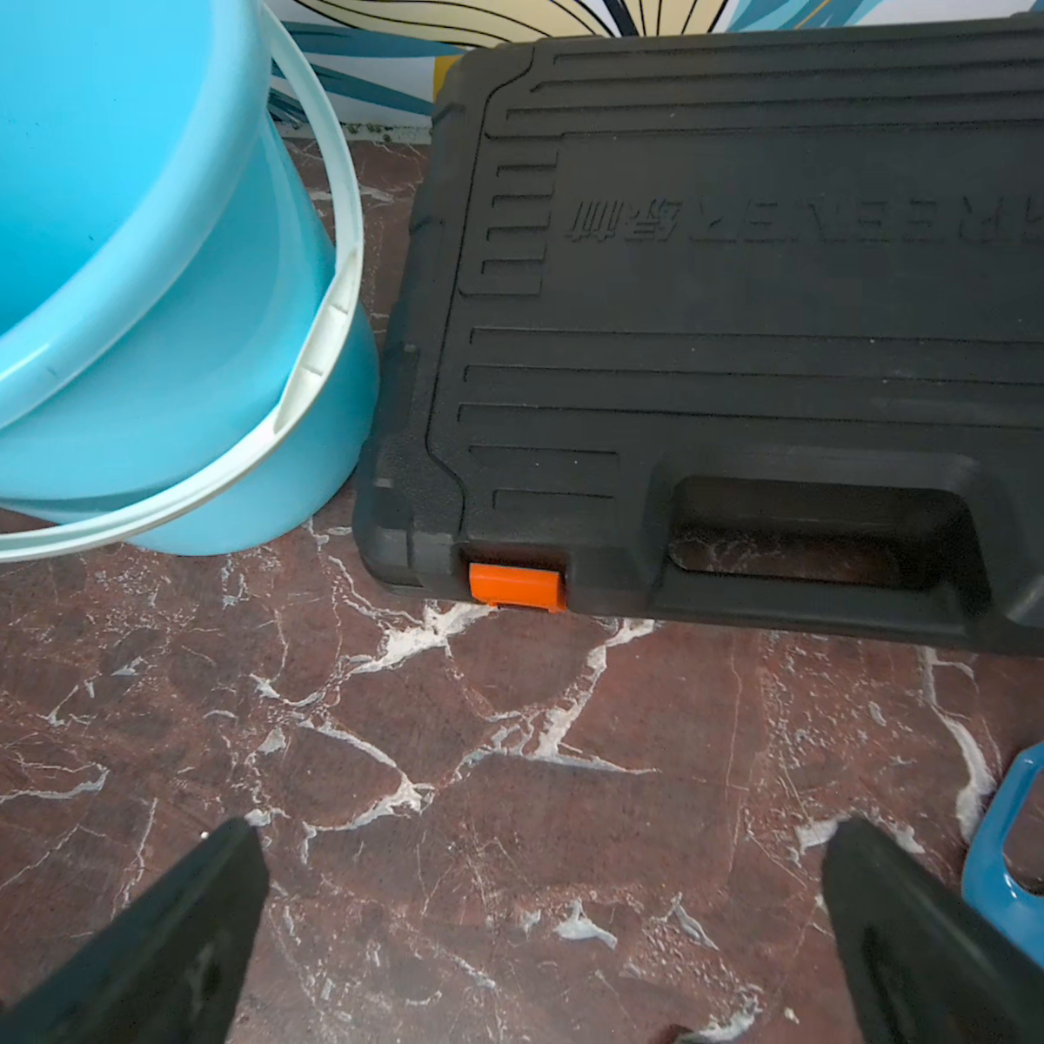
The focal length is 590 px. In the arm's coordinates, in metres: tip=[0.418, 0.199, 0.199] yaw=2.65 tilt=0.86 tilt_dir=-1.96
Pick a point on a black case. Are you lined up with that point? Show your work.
Black case: pixel (895, 284)
Where the gripper would land, going straight down: (589, 801)
Error right in the image ≈ 0.130 m
Error up in the image ≈ 0.182 m
Image right, in the arm's axes = (cos(yaw), sin(yaw)) = (cos(2.65), sin(2.65)) = (-0.882, 0.472)
Image up, in the arm's axes = (-sin(yaw), cos(yaw)) = (-0.472, -0.882)
Move = error right × image right + error up × image up = 0.130 × (-0.882, 0.472) + 0.182 × (-0.472, -0.882) = (-0.201, -0.099) m
New position = tip + move = (0.418, 0.199) + (-0.201, -0.099) = (0.217, 0.100) m
Length of the move = √((-0.201)² + (-0.099)²) = 0.224 m
Lined up (within 0.02 m)? 0.224 ≥ 0.02, so no
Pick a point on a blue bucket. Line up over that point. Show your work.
Blue bucket: pixel (43, 313)
Where the gripper would land, going straight down: (589, 801)
Error right in the image ≈ -0.125 m
Error up in the image ≈ 0.107 m
Image right, in the arm's axes = (cos(yaw), sin(yaw)) = (cos(2.65), sin(2.65)) = (-0.882, 0.472)
Image up, in the arm's axes = (-sin(yaw), cos(yaw)) = (-0.472, -0.882)
Move = error right × image right + error up × image up = -0.125 × (-0.882, 0.472) + 0.107 × (-0.472, -0.882) = (0.060, -0.153) m
New position = tip + move = (0.418, 0.199) + (0.060, -0.153) = (0.478, 0.046) m
Length of the move = √(0.060² + (-0.153)²) = 0.164 m
Lined up before moving (within 0.02 m)? 0.164 ≥ 0.02, so no
